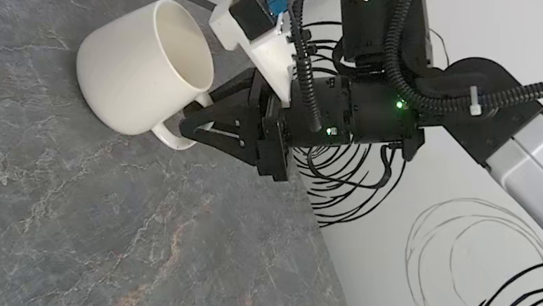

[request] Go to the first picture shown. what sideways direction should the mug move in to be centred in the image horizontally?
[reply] Right
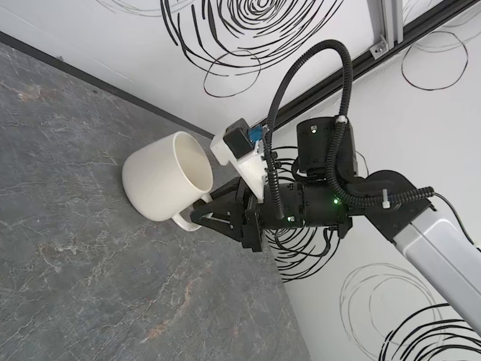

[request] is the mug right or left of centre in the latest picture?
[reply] Left
